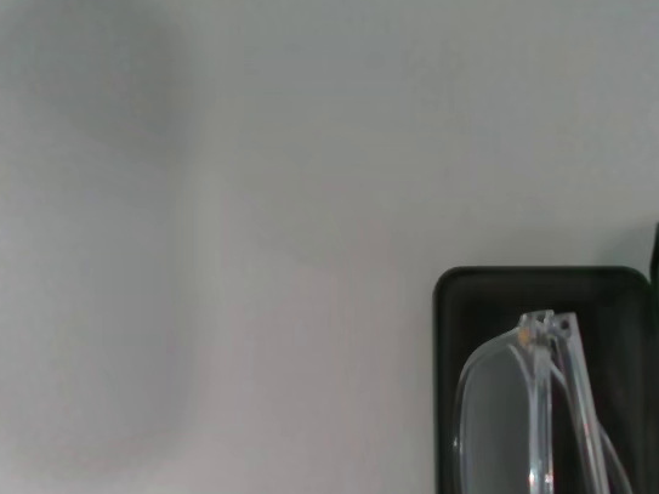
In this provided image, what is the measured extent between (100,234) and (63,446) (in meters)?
0.070

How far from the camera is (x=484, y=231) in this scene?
0.245m

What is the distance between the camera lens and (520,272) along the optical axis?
23.1 cm

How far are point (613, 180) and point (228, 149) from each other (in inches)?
5.12

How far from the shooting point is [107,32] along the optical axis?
0.268 m

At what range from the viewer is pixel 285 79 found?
261 millimetres

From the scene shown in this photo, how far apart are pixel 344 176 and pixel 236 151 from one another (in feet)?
0.127

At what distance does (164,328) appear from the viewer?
243mm

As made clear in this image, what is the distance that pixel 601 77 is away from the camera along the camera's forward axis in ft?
0.835

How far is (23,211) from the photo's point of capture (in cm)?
25.4

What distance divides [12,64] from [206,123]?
2.93 inches

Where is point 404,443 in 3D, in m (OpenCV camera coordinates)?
(0.024, 0.062, 0.231)

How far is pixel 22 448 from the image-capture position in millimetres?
236

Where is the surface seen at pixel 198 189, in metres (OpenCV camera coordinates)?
(-0.045, -0.020, 0.253)

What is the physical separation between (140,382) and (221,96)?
0.102 m

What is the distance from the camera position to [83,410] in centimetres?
23.8

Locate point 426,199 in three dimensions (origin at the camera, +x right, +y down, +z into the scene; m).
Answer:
(0.033, -0.016, 0.248)

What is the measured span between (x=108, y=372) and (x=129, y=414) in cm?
1.6
